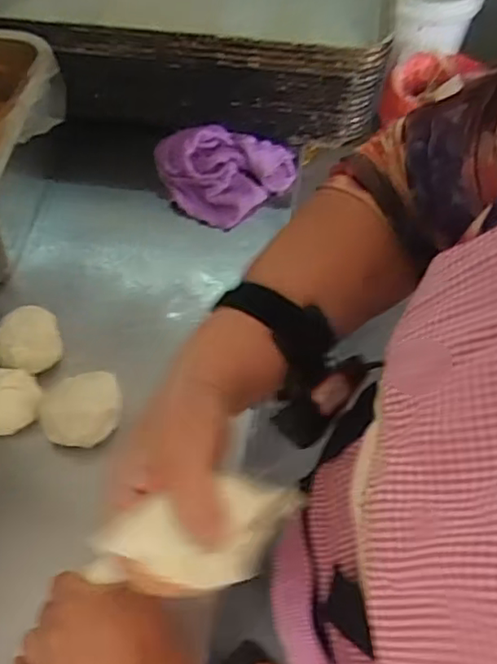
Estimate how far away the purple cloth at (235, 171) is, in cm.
75.8
